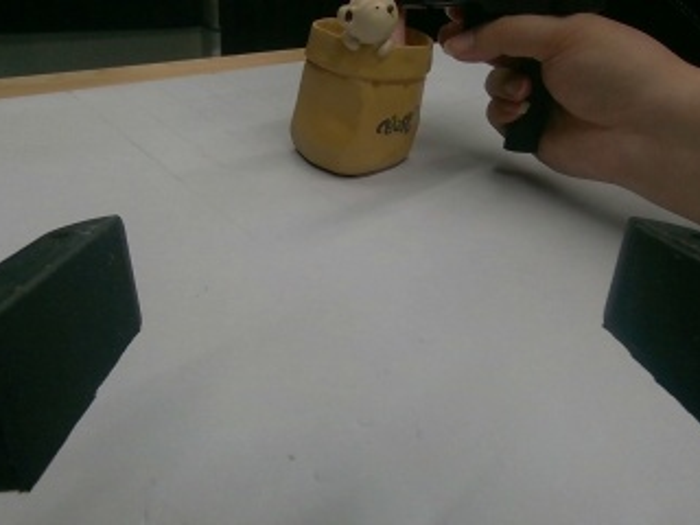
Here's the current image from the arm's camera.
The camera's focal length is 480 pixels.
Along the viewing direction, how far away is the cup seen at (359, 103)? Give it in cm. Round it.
About 27 cm.
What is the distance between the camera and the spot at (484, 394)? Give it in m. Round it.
About 0.17 m.
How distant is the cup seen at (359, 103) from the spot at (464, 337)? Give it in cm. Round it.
About 15 cm.
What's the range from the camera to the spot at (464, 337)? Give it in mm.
About 197 mm.
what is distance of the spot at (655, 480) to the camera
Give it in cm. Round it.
About 16 cm.
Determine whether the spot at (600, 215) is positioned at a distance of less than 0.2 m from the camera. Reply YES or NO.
NO.
